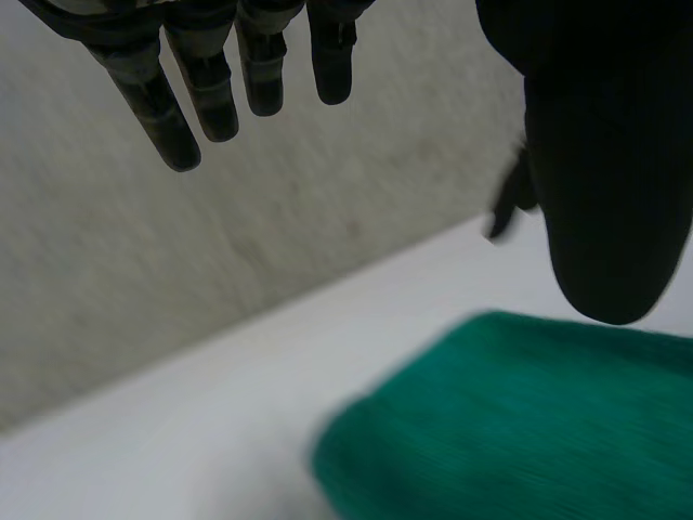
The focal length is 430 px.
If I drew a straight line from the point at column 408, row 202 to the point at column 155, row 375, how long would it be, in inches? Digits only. 19.3
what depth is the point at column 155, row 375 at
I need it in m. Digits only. 0.597
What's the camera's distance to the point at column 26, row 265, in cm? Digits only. 52.7
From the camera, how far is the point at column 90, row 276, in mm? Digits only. 557
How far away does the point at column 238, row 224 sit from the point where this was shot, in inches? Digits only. 24.9
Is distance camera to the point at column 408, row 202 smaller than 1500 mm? Yes
